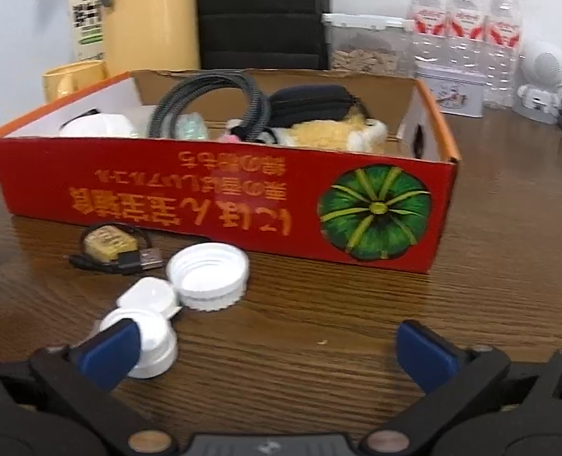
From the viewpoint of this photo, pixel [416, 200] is 0.200 meters away.
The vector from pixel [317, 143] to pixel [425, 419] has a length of 0.213 meters.
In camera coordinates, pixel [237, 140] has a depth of 0.251 meters.
